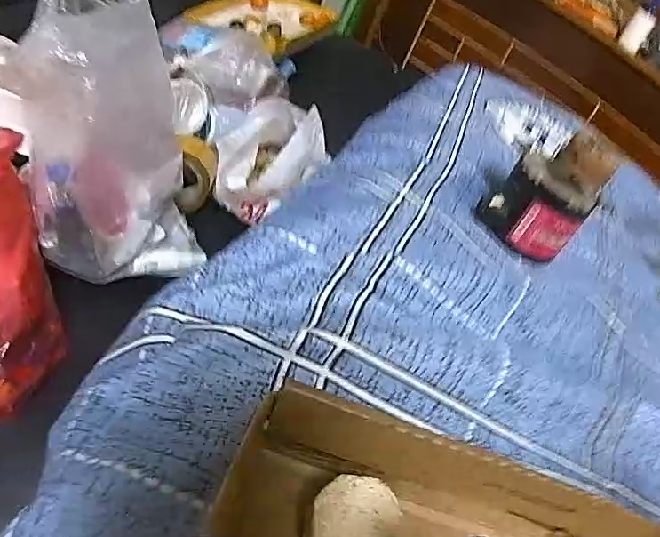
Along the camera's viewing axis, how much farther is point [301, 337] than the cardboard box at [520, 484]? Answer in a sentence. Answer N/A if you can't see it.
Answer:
Point [301, 337] sits 1.8 inches further back.
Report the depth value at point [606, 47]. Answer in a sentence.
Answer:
The camera is 32.5 inches from point [606, 47].
